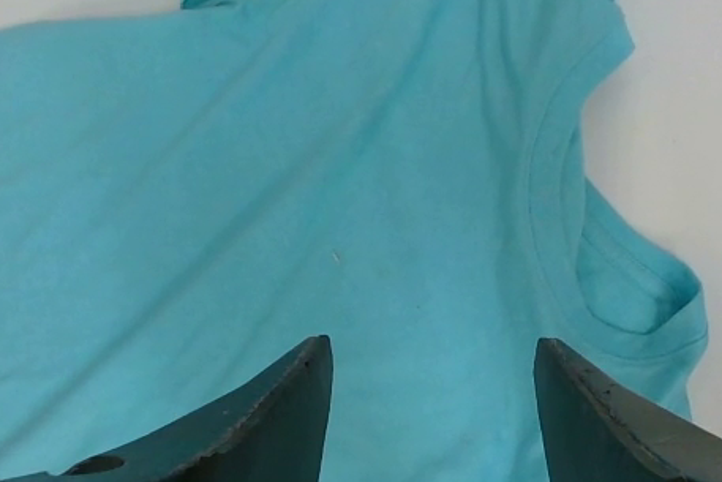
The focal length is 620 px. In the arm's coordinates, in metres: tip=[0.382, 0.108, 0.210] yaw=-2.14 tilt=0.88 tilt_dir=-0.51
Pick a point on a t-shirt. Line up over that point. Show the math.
T-shirt: pixel (329, 149)
Going straight down, the gripper lands at: (457, 299)
Gap right in the picture ≈ -0.070 m
Gap up in the picture ≈ 0.083 m
Picture right, in the arm's axes = (cos(yaw), sin(yaw)) = (cos(-2.14), sin(-2.14)) = (-0.539, -0.842)
Picture up, in the arm's axes = (-sin(yaw), cos(yaw)) = (0.842, -0.539)
Move = gap right × picture right + gap up × picture up = -0.070 × (-0.539, -0.842) + 0.083 × (0.842, -0.539) = (0.108, 0.014) m
New position = tip + move = (0.382, 0.108) + (0.108, 0.014) = (0.490, 0.122) m
Distance to move = √(0.108² + 0.014²) = 0.109 m
Lined up before the move (within 0.02 m)? 0.109 ≥ 0.02, so no
